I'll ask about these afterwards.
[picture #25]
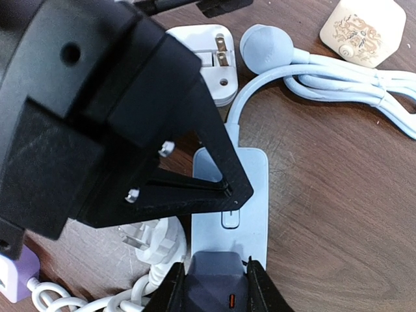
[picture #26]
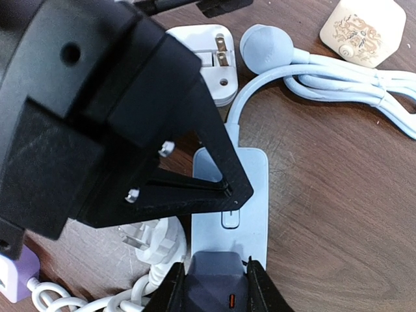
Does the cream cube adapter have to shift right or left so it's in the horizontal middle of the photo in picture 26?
left

